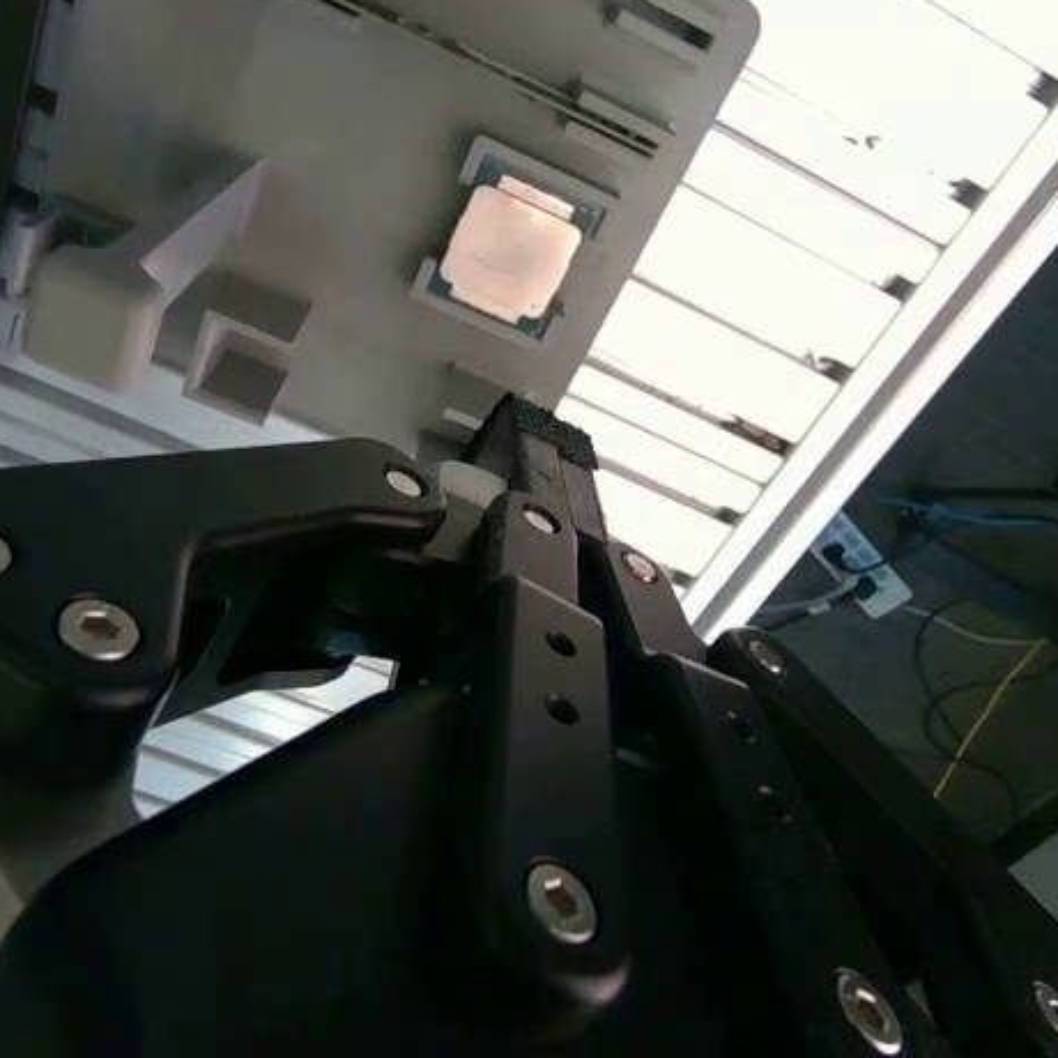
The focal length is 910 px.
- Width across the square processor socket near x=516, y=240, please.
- 0.043 metres.
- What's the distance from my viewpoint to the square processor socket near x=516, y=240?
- 0.328 metres.
